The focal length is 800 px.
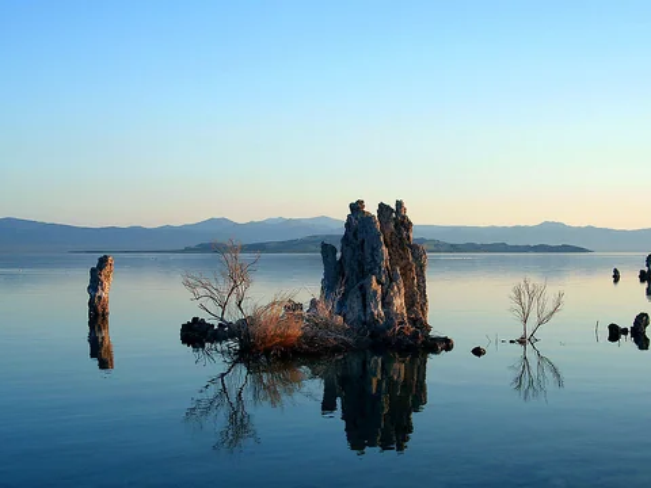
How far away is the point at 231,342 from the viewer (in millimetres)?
33043

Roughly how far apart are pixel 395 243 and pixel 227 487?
23.3 metres

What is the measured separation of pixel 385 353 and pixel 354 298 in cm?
358

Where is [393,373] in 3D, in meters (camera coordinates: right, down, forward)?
(2.24, 4.24, 26.01)

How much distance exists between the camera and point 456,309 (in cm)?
4771

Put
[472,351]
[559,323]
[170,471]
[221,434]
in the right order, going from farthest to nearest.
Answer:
1. [559,323]
2. [472,351]
3. [221,434]
4. [170,471]

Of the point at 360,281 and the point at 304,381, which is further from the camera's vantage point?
the point at 360,281

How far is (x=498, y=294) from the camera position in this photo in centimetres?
5958

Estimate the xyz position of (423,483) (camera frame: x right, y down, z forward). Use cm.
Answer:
(173, 420, 1394)

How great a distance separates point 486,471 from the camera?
47.9ft

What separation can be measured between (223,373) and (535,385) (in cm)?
997

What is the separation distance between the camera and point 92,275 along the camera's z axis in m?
42.1

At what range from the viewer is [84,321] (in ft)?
134

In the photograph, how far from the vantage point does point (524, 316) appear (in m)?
37.2

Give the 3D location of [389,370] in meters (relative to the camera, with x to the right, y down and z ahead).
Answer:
(2.16, 4.25, 26.64)

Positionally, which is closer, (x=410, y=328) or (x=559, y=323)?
(x=410, y=328)

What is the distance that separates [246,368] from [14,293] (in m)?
39.3

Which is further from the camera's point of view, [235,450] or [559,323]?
[559,323]

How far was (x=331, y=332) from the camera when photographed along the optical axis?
31028mm

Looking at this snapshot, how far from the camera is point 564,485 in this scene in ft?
44.8

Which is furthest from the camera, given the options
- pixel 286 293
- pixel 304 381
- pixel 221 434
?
pixel 286 293

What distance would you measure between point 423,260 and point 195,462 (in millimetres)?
23108

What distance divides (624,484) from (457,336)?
70.9 feet
